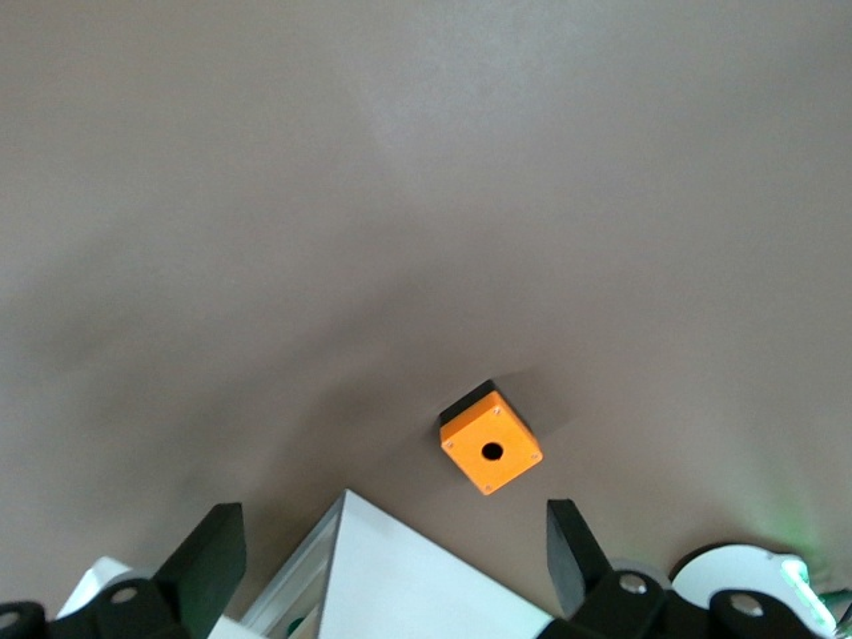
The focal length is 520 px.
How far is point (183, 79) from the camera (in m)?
0.458
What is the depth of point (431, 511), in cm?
60.2
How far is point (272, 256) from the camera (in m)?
0.509
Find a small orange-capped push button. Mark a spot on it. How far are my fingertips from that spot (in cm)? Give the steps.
Where the fingertips would meet: at (395, 509), depth ≈ 16.4 cm
Small orange-capped push button: at (489, 442), depth ≈ 52.1 cm
Ahead = object depth - fingertip depth = 52.1 - 16.4 = 35.7 cm
Right of the fingertips ≈ 7.1 cm
Down from the fingertips ≈ 6.3 cm
Total distance = √(ahead² + right² + down²) = √(35.7² + 7.1² + 6.3²) = 36.9 cm
